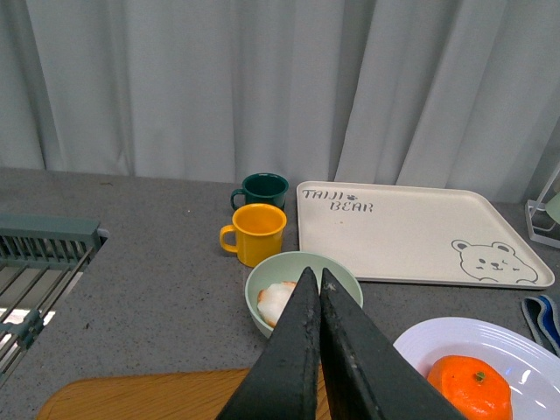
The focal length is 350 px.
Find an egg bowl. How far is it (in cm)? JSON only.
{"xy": [281, 267], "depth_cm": 45.4}
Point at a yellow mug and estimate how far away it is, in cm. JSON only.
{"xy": [259, 223], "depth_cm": 53.0}
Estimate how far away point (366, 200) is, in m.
0.691
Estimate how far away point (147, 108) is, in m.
0.648
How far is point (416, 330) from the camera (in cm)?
39.5
